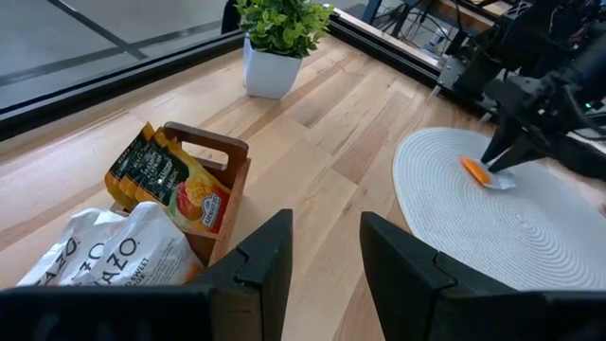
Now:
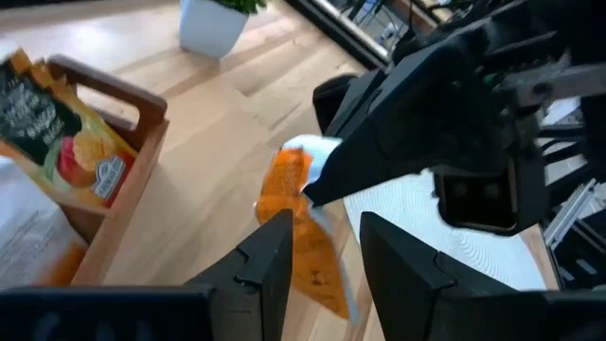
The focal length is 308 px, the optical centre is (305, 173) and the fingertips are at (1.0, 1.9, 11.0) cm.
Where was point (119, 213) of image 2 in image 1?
[225, 236]
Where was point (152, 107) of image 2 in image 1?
[238, 149]
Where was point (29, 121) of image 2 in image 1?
[158, 174]
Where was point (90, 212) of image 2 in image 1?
[205, 237]
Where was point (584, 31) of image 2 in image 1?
out of view
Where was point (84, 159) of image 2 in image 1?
[193, 197]
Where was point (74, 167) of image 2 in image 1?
[187, 204]
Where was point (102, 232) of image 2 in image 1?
[215, 252]
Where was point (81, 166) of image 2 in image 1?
[192, 203]
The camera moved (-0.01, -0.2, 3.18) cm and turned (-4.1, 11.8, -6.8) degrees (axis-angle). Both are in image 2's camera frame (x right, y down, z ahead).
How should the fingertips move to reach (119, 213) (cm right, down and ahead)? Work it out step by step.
Match in image 1: (225, 236)
Lens distortion: small
Corrected for the turn = (225, 236) rotated by (4.1, -11.8, 6.8) degrees = (148, 203)
Parallax in x = 148 - 119 = 29 px
Pixels from centre = 148 - 305 = -157 px
Depth = (focal length * move right - pixels from centre * move ahead) / parallax = (308 * (-0.01) - (-157) * 3.18) / 29 = (-3.08 - (-499.26)) / 29 = 496.18 / 29 = 17.1 cm
Right of the camera = (x - centre x) * depth / focal length = (119 - 305) * 17.1 / 308 = -10.3 cm
Down from the camera = (y - centre y) * depth / focal length = (213 - 173) * 17.1 / 308 = 2.2 cm
From the fingertips = (right, down, depth) - fingertips = (-10.3, 2.2, 17.1) - (1.0, 1.9, 11.0) = (-11.3, 0.3, 6.1) cm
Between the fingers? no
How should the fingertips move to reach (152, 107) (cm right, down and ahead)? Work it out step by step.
Match in image 1: (238, 149)
Lens distortion: small, but the point shifts too little to triangulate reliably
Depth ~ 20.4 cm
Right of the camera = (x - centre x) * depth / focal length = (152 - 305) * 20.4 / 308 = -10.1 cm
Down from the camera = (y - centre y) * depth / focal length = (107 - 173) * 20.4 / 308 = -4.4 cm
From the fingertips = (right, down, depth) - fingertips = (-10.1, -4.4, 20.4) - (1.0, 1.9, 11.0) = (-11.1, -6.3, 9.4) cm
Between the fingers? no
